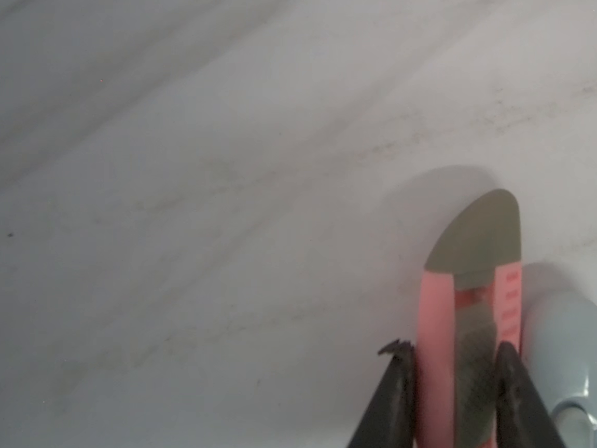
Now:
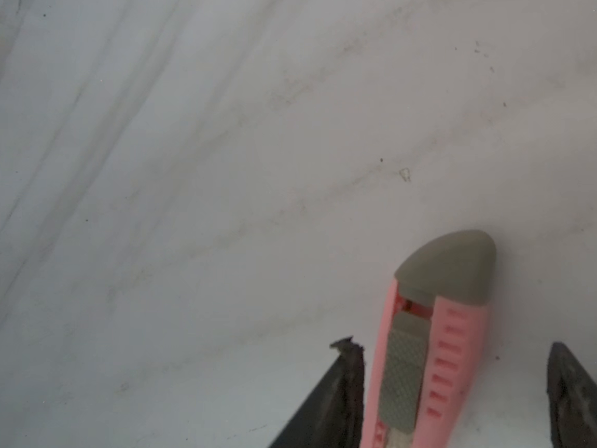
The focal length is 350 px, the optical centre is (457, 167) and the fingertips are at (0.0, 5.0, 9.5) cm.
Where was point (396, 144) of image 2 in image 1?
out of view
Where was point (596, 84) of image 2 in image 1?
out of view
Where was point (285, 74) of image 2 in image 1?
[496, 94]
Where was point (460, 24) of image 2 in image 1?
out of view
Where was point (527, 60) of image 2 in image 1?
out of view
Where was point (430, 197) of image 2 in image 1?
out of view
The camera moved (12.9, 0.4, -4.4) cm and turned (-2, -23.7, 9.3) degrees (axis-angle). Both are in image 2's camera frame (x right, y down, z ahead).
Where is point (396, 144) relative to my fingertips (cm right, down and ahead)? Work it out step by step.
Same point in image 1: out of view, so can't triangulate
Depth ≈ 12.9 cm
Right of the camera = (x - centre x) × depth / focal length = (396 - 457) × 12.9 / 350 = -2.2 cm
Down from the camera = (y - centre y) × depth / focal length = (144 - 167) × 12.9 / 350 = -0.8 cm
From the fingertips = (right, down, depth) - fingertips = (-2.2, -0.8, 12.9) - (0.0, 5.0, 9.5) = (-2.2, -5.8, 3.4) cm
Would the fingertips close on that exact spot? no
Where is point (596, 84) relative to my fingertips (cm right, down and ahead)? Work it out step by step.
Same point in image 1: out of view, so can't triangulate
Depth ≈ 10.7 cm
Right of the camera = (x - centre x) × depth / focal length = (596 - 457) × 10.7 / 350 = 4.2 cm
Down from the camera = (y - centre y) × depth / focal length = (84 - 167) × 10.7 / 350 = -2.5 cm
From the fingertips = (right, down, depth) - fingertips = (4.2, -2.5, 10.7) - (0.0, 5.0, 9.5) = (4.2, -7.5, 1.2) cm
Would the fingertips close on that exact spot? no
